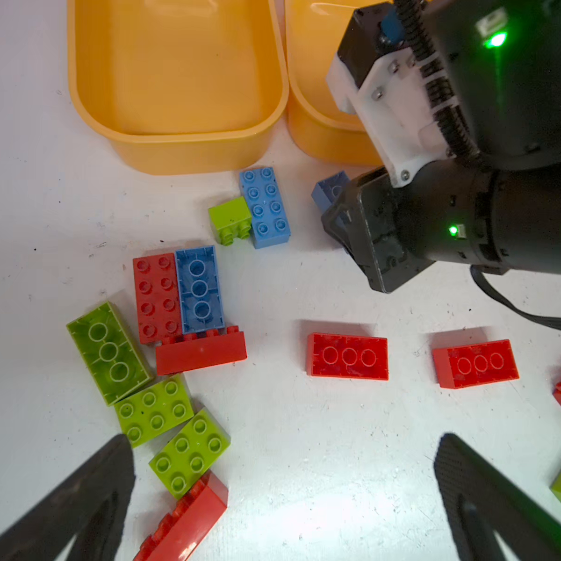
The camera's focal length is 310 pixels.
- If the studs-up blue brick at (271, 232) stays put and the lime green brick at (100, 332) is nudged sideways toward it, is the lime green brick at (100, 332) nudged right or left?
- right
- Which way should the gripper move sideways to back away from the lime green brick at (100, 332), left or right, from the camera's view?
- right
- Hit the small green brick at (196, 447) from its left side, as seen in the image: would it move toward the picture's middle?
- yes
